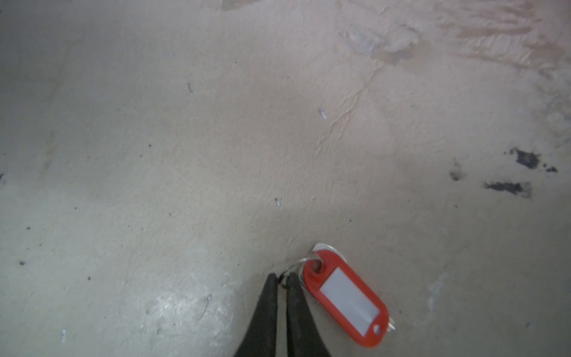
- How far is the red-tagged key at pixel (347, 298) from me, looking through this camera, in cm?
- About 10 cm
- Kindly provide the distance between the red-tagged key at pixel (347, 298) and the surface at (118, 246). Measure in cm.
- About 12 cm
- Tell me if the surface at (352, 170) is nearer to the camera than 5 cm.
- No
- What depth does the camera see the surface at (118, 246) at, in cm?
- About 11 cm
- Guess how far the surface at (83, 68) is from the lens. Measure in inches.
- About 5 in
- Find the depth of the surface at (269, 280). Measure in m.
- About 0.09 m
